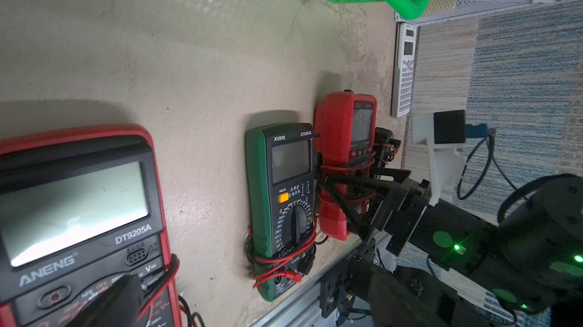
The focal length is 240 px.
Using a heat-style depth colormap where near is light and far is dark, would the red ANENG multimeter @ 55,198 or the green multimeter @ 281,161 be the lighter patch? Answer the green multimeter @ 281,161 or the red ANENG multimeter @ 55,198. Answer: the red ANENG multimeter
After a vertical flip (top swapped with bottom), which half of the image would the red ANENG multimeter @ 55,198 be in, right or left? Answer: left
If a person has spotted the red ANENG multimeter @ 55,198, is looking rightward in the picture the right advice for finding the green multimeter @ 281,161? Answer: yes
